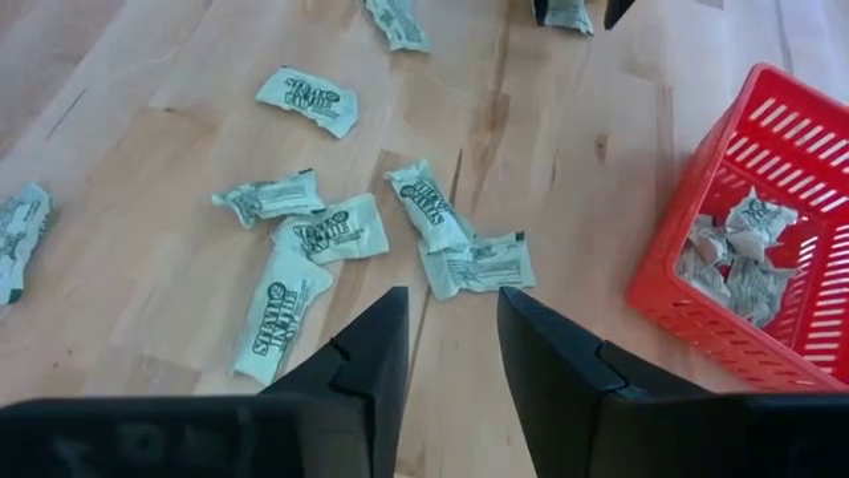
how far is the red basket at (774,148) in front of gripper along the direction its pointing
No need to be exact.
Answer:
0.15 meters
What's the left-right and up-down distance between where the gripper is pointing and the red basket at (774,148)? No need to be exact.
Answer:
right by 0.19 meters; up by 0.02 meters
